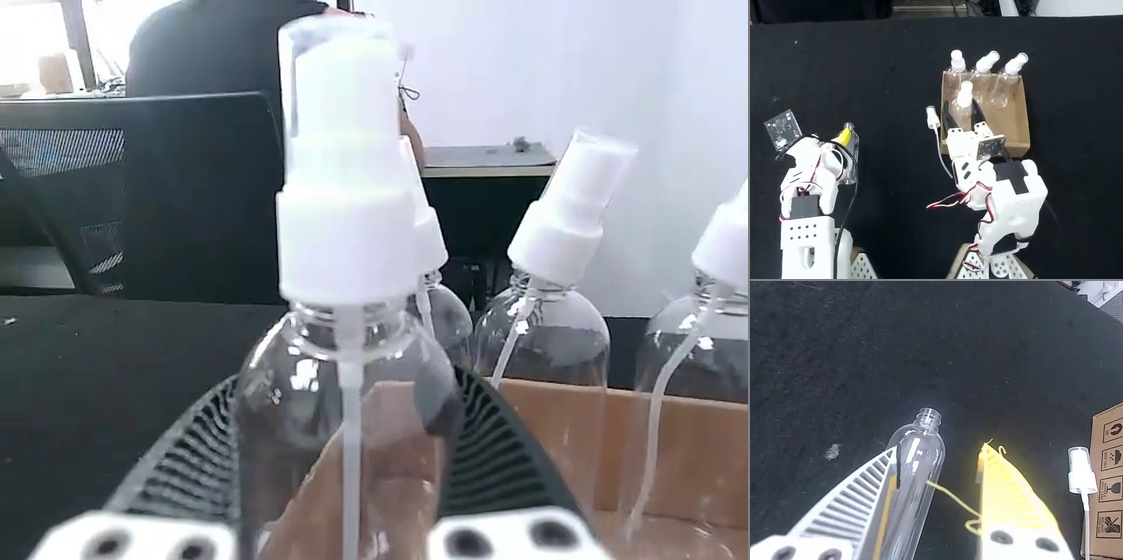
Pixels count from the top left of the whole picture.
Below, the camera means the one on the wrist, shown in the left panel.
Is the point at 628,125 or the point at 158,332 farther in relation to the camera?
the point at 628,125

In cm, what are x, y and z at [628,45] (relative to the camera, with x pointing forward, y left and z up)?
(128.8, -63.5, 54.9)

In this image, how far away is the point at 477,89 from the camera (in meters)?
1.644

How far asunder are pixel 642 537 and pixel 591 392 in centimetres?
5.9

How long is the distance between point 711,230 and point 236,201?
0.554m

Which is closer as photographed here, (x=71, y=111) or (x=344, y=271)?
(x=344, y=271)

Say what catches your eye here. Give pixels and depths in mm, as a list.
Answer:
- capped bottle (344, 350): 95 mm

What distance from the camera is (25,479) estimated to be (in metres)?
0.231

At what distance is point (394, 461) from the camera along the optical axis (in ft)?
0.322

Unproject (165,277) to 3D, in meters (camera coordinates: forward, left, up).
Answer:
(0.716, 0.271, -0.006)

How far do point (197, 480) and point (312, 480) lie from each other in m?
0.020

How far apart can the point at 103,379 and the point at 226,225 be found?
368 millimetres

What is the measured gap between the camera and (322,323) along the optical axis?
0.095 meters

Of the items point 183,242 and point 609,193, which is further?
point 183,242

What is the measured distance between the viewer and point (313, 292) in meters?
0.092

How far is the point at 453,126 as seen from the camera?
174.4 centimetres

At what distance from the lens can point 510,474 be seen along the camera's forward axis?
8.8 cm

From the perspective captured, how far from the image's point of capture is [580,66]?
1.443m
